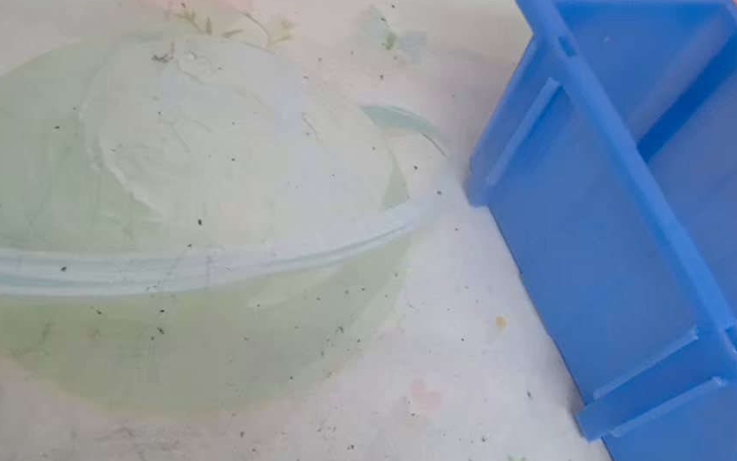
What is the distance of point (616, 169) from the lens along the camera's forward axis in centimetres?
22.5

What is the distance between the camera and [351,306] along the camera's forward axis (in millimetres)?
287

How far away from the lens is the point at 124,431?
24.2 cm

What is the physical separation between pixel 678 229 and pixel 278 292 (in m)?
0.178

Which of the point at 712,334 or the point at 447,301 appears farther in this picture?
the point at 447,301

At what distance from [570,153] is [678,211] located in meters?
0.152

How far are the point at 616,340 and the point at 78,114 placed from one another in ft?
0.867

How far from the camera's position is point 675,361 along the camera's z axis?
0.208 m

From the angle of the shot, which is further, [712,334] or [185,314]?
[185,314]

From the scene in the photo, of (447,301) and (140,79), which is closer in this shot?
(447,301)

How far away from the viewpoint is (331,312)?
284mm

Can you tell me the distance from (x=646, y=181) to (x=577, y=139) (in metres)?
0.041

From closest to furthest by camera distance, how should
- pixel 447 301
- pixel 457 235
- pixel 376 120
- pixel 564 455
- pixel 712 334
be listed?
1. pixel 712 334
2. pixel 564 455
3. pixel 447 301
4. pixel 457 235
5. pixel 376 120

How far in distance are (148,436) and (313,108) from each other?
0.177 m

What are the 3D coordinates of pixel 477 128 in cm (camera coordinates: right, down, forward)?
(7.0, -5.9, 36.7)

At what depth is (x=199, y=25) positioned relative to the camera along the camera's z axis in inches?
13.93

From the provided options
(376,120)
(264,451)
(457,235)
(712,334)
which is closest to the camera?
(712,334)

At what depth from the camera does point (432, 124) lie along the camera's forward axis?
359mm

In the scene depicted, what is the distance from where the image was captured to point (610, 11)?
0.916ft

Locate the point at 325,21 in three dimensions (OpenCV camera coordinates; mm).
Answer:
(-21, -116, 380)

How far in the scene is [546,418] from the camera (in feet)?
0.909

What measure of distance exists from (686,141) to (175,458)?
1.053 feet

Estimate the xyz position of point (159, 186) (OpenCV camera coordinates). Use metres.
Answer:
(-0.090, -0.017, 0.299)
